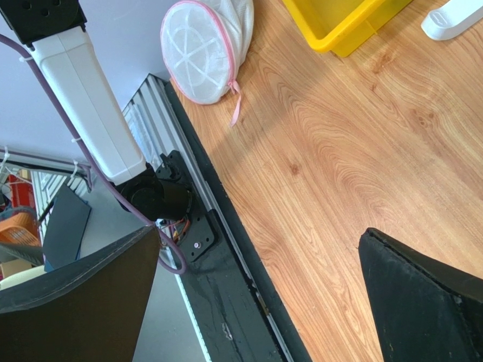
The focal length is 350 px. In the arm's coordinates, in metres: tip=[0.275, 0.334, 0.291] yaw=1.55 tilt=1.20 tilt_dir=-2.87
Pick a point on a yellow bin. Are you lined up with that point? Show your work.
Yellow bin: at (333, 37)
Going straight down, the gripper lands at: (416, 255)
Error right in the image ≈ -0.049 m
Error up in the image ≈ 0.244 m
Image right, in the arm's axes = (cos(yaw), sin(yaw)) = (cos(1.55), sin(1.55)) = (0.021, 1.000)
Image up, in the arm's axes = (-sin(yaw), cos(yaw)) = (-1.000, 0.021)
Move = error right · image right + error up · image up = -0.049 · (0.021, 1.000) + 0.244 · (-1.000, 0.021) = (-0.245, -0.044) m
New position = tip + move = (0.275, 0.334) + (-0.245, -0.044) = (0.030, 0.290) m
Distance to move = √((-0.245)² + (-0.044)²) = 0.249 m
Lined up (within 0.02 m)? 0.249 ≥ 0.02, so no
